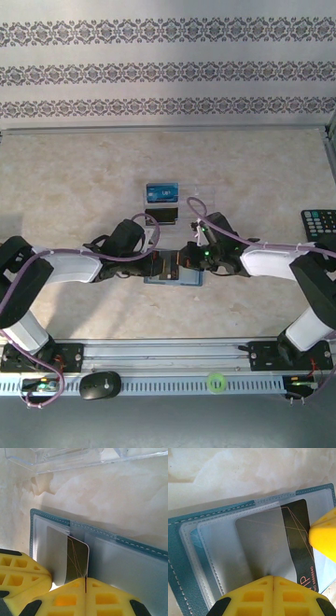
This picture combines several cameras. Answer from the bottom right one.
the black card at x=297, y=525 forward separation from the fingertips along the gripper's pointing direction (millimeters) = 34
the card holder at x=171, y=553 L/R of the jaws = left
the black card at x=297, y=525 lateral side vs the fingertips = right
